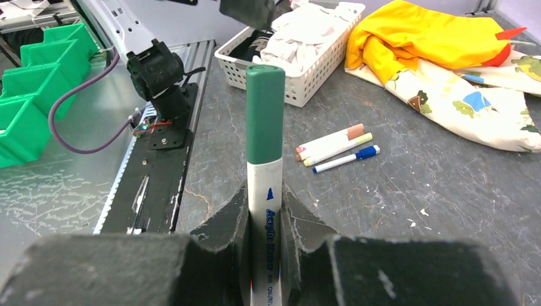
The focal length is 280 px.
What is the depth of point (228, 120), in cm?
54.4
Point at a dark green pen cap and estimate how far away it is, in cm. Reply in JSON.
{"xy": [265, 76], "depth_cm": 7.9}
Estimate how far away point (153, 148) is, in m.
0.512
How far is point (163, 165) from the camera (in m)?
0.490
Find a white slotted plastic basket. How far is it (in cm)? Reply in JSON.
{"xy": [303, 84], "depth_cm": 49.3}
